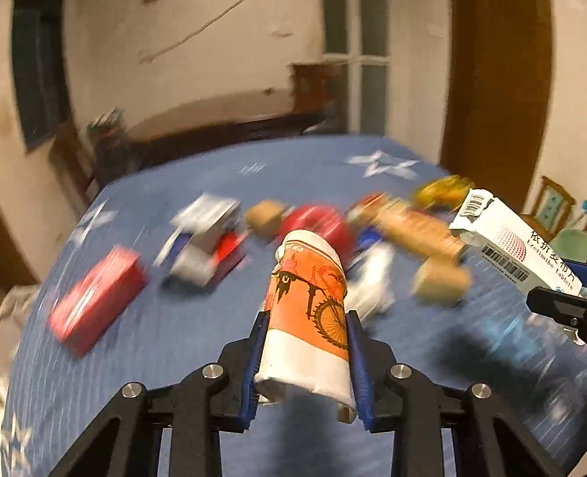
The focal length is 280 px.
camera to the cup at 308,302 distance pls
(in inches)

3.7 inches

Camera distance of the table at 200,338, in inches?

9.0 inches

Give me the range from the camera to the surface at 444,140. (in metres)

1.757 metres

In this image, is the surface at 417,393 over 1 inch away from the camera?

yes

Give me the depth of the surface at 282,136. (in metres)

0.992 metres

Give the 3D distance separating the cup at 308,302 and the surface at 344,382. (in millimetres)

31 millimetres

